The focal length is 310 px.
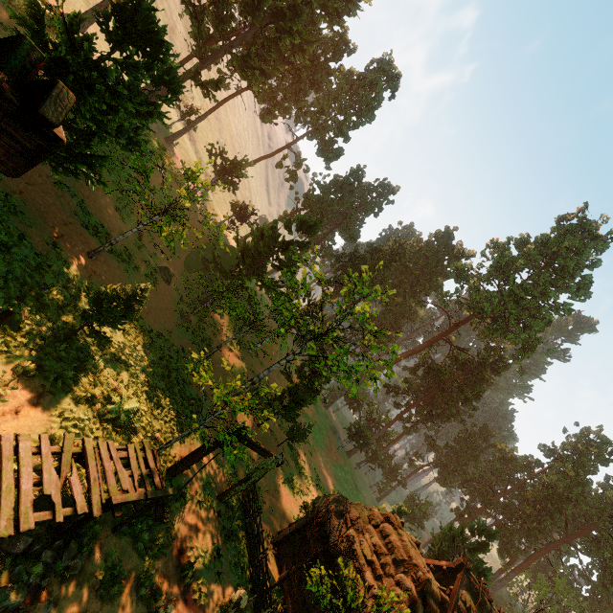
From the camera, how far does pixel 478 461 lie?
176 ft

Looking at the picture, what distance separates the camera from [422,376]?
160 ft

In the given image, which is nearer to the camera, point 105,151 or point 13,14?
point 13,14

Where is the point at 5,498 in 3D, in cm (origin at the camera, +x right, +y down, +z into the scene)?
(-552, 352, 562)

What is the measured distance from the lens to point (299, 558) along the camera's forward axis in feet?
52.0

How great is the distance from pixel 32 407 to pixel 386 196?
195ft

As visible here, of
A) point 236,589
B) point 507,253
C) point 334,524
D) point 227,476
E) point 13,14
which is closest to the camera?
point 13,14

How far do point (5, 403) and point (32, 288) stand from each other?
4645 millimetres

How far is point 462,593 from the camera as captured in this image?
1788cm

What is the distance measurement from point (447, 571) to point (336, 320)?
17.5 m

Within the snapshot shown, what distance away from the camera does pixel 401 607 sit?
12711 mm

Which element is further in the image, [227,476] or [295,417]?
[295,417]

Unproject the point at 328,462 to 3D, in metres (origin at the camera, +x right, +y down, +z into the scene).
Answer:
(2.70, 19.53, 38.47)

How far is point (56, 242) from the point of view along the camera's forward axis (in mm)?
13508

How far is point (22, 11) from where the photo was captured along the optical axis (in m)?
20.3

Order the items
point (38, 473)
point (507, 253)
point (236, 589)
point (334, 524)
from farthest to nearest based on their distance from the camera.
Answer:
point (507, 253) → point (334, 524) → point (236, 589) → point (38, 473)

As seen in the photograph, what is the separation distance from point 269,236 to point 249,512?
2216cm

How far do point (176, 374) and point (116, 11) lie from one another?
613 inches

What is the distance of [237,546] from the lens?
46.0 ft

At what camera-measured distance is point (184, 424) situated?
15320 millimetres

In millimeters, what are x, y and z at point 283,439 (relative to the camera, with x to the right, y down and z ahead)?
(-2229, 12599, 29109)

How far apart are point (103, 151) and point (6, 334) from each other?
64.3 ft

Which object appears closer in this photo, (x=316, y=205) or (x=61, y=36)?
(x=61, y=36)
